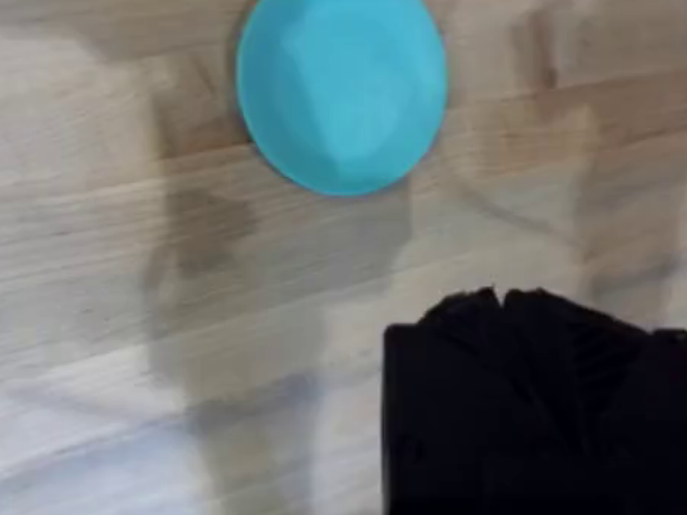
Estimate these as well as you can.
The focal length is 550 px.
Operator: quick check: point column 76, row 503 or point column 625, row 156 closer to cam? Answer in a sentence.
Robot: Looking at point column 76, row 503 and point column 625, row 156, the camera sits closer to point column 76, row 503.
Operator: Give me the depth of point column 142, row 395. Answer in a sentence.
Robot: From the lens, point column 142, row 395 is about 303 mm away.
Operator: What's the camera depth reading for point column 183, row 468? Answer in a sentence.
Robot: The distance between the lens and point column 183, row 468 is 323 mm.
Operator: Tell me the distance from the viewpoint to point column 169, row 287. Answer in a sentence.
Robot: Relative to the camera, point column 169, row 287 sits at a depth of 292 mm.
